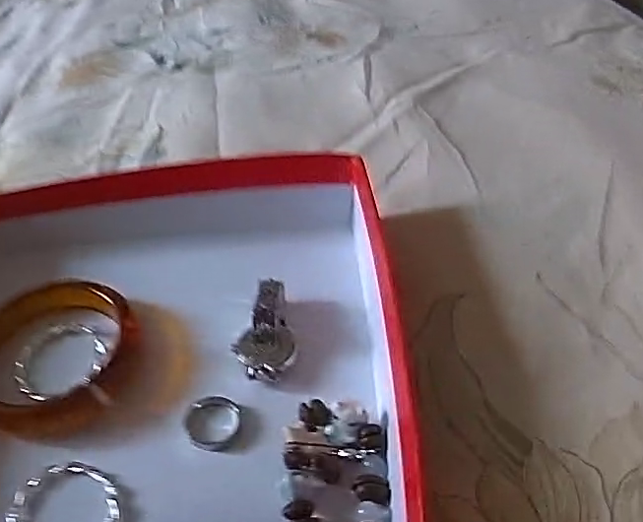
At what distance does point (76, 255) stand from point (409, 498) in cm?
19.5

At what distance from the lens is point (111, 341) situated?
23.3cm

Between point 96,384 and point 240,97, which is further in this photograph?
point 240,97

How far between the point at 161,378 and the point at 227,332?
3.2 centimetres

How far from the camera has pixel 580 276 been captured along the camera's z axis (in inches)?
9.27

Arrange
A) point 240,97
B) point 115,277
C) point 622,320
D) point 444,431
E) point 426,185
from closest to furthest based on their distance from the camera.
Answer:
point 444,431 < point 622,320 < point 115,277 < point 426,185 < point 240,97

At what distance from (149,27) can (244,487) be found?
518mm

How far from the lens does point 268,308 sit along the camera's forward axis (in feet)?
0.75

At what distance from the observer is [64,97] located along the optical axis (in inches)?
17.79

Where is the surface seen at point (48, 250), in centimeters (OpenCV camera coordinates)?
(-13.0, -0.8, 27.4)

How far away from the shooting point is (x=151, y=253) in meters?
0.27

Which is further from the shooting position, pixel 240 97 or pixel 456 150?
pixel 240 97

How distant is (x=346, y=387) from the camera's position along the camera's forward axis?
0.21 m

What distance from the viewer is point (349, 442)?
0.19 m

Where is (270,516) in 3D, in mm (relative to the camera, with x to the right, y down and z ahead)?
(-14, 79, 178)

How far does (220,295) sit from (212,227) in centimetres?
3.8

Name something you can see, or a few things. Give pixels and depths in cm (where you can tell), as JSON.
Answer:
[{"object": "twisted silver bracelet", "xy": [59, 518]}, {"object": "watch", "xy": [267, 340], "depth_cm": 22.4}, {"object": "amber bangle", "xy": [1, 404]}, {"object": "dark bead strand", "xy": [342, 502]}]

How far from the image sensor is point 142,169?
0.26 meters
